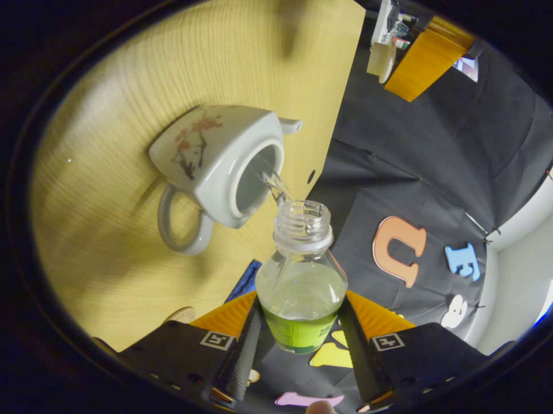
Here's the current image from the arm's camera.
Find how much deeper the point at (334, 273) is than the point at (238, 337) in this image. I need it in centimeters.
3.2 centimetres
